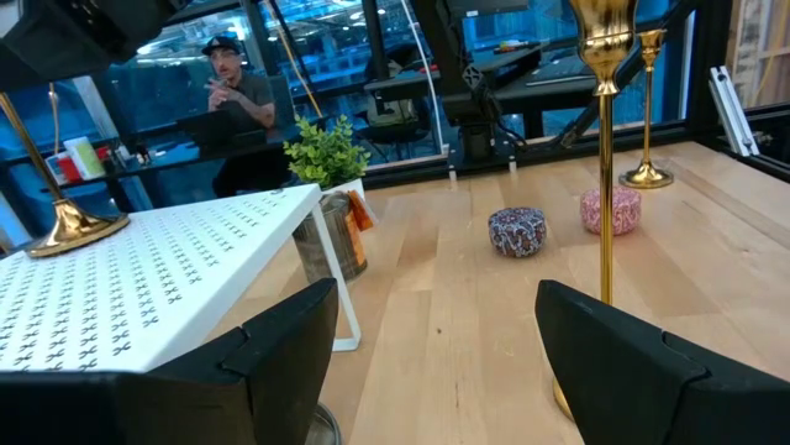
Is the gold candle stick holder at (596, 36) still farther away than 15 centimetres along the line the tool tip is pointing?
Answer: No
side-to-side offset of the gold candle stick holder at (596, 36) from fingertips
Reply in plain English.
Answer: Compared with the fingertips, the gold candle stick holder at (596, 36) sits off to the side by 9 centimetres to the right.
